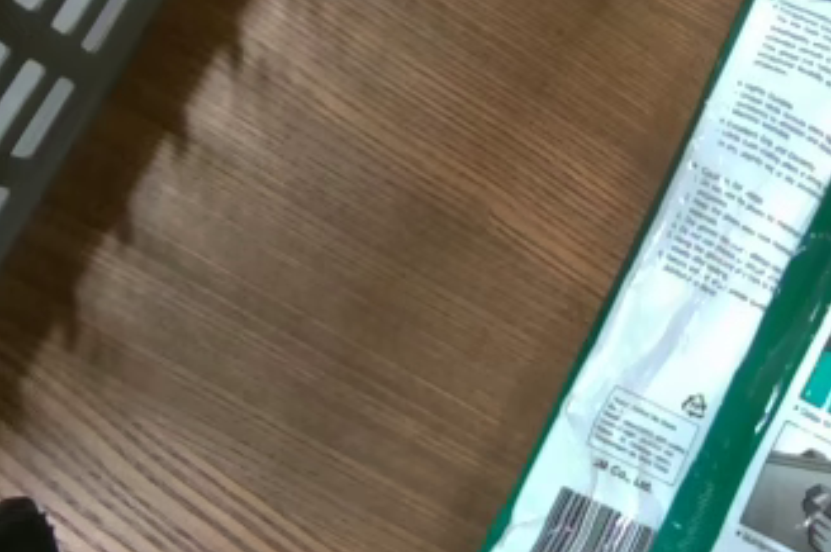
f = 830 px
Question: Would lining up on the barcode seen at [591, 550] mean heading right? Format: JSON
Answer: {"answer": true}

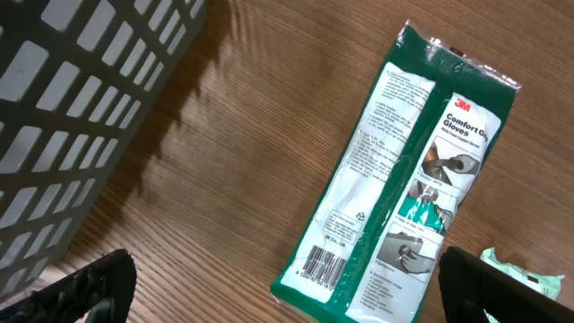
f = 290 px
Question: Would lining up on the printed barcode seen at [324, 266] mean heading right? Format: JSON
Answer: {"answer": true}

